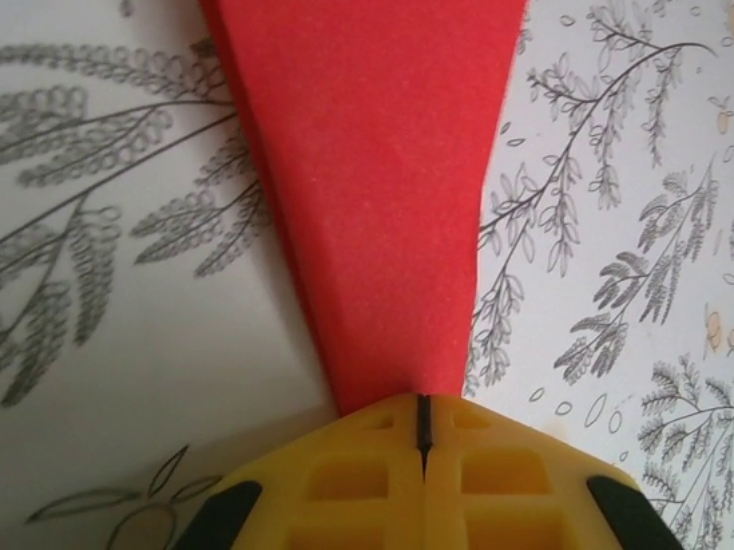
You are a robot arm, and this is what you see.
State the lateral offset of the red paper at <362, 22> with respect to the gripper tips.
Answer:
left: 1.0 cm
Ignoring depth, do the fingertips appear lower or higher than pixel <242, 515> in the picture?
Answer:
higher
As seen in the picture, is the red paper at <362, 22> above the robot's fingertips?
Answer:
yes
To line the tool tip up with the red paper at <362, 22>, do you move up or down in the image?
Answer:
up
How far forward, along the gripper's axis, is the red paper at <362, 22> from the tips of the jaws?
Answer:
approx. 1.6 cm
